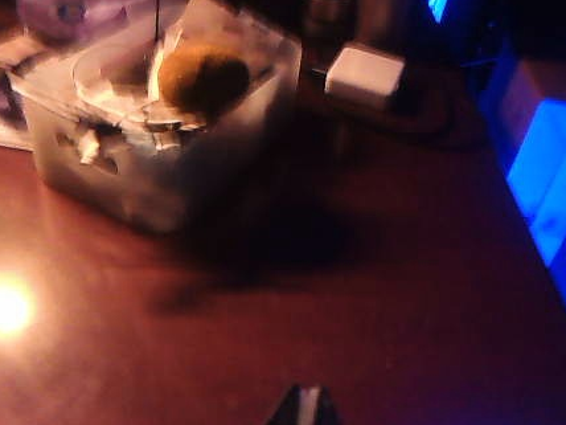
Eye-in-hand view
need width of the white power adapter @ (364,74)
About 80 mm.
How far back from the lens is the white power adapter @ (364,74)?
Approximately 684 mm.
